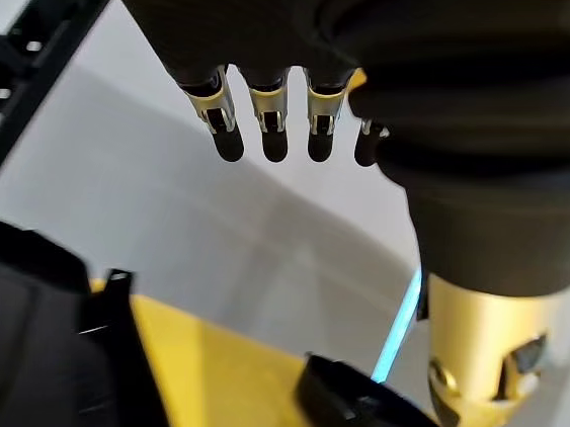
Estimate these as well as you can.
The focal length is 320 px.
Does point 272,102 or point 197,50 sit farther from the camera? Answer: Point 272,102.
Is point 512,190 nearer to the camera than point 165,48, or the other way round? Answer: Point 512,190.
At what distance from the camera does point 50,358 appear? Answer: Roughly 15.6 centimetres.
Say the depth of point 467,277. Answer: Roughly 7.2 centimetres.
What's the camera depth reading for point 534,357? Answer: Roughly 9.1 centimetres.
